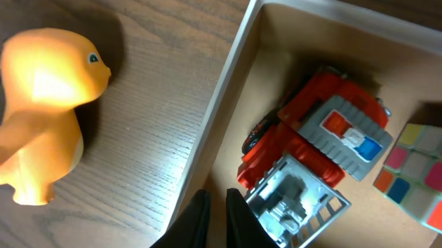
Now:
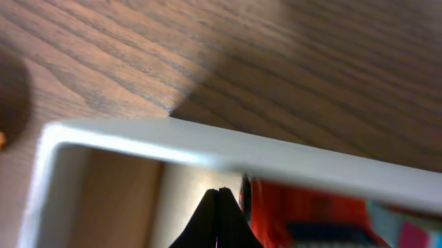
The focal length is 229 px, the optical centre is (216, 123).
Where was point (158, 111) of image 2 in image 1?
[219, 42]
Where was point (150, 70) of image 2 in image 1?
[210, 9]
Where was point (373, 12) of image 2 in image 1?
out of view
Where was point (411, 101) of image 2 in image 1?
out of view
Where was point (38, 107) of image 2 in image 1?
[130, 50]
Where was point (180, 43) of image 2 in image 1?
out of view
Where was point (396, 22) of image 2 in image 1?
out of view
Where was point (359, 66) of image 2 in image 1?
out of view
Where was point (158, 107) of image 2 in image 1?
[219, 38]
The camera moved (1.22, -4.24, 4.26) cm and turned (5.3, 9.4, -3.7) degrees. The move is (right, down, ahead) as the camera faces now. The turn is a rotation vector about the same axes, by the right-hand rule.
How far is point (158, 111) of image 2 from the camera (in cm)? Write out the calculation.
Match in image 1: (219, 42)
Lens distortion: small
Corrected for the turn = (219, 42) rotated by (-5.3, -9.4, 3.7) degrees = (186, 64)
Shift in y = 64 − 111 = -47 px
Pixels from centre = 64 − 123 = -59 px
Depth = (focal length × move down − pixels from centre × move ahead) / shift = (229 × (-4.24) − (-59) × 4.26) / (-47) = (-970.96 − (-251.34)) / (-47) = -719.62 / (-47) = 15.3 cm
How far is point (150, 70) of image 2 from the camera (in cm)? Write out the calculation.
Match in image 1: (210, 9)
Lens distortion: small
Corrected for the turn = (210, 9) rotated by (-5.3, -9.4, 3.7) degrees = (180, 32)
Shift in y = 32 − 70 = -38 px
Pixels from centre = 32 − 123 = -91 px
Depth = (focal length × move down − pixels from centre × move ahead) / shift = (229 × (-4.24) − (-91) × 4.26) / (-38) = (-970.96 − (-387.66)) / (-38) = -583.3 / (-38) = 15.3 cm
